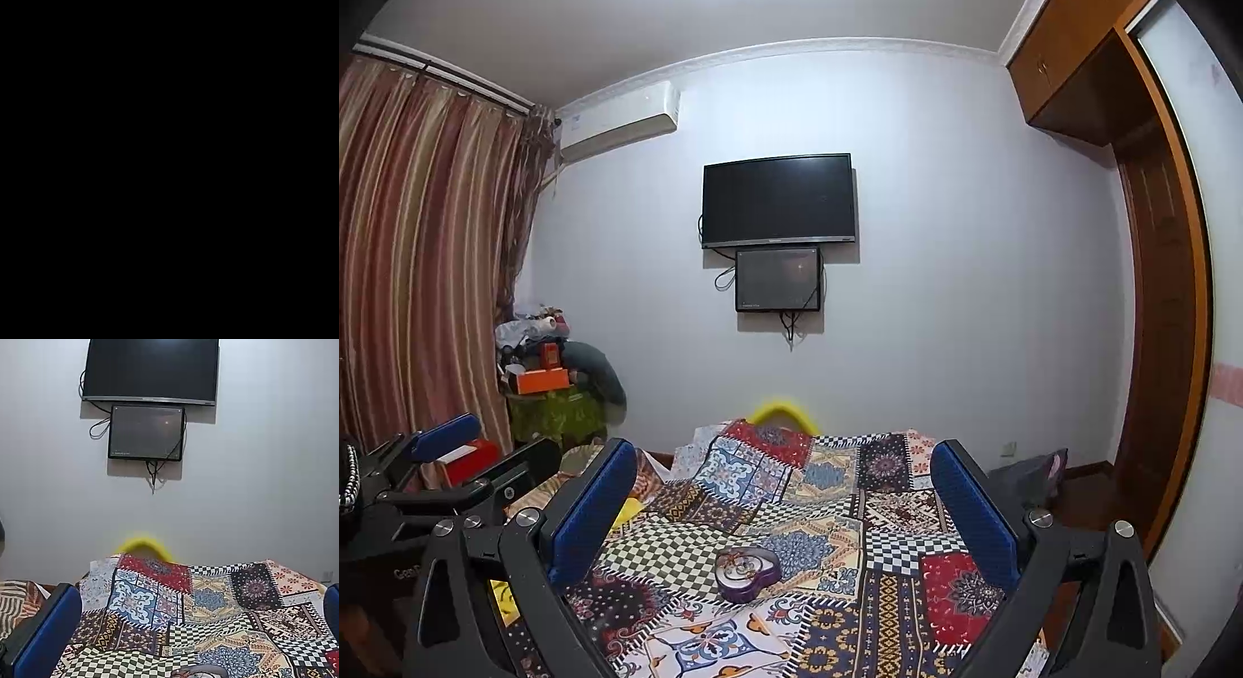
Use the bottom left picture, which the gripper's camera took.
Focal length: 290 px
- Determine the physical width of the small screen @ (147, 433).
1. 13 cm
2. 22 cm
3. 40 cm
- 3.
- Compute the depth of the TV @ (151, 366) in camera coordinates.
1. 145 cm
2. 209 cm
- 1.
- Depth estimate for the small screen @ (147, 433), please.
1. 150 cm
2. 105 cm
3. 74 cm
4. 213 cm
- 1.
